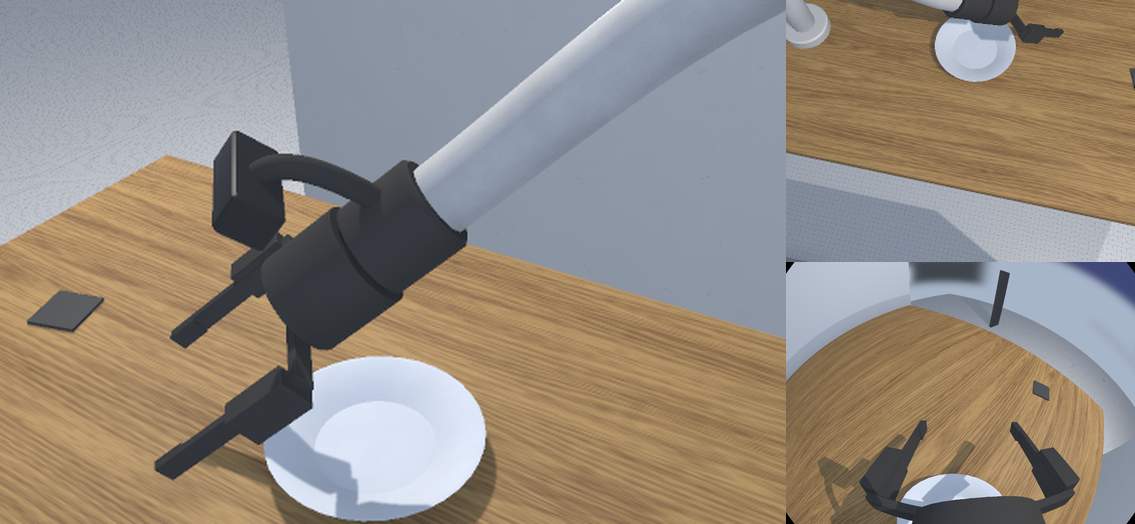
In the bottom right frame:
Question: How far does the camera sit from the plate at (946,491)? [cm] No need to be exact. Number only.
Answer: 14

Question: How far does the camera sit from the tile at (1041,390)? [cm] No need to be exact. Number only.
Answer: 28

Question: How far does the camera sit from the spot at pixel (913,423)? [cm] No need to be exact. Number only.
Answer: 21

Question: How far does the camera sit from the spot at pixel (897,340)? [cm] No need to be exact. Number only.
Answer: 37

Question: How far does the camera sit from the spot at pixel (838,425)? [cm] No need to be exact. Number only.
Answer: 18

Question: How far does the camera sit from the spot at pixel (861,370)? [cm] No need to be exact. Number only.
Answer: 28

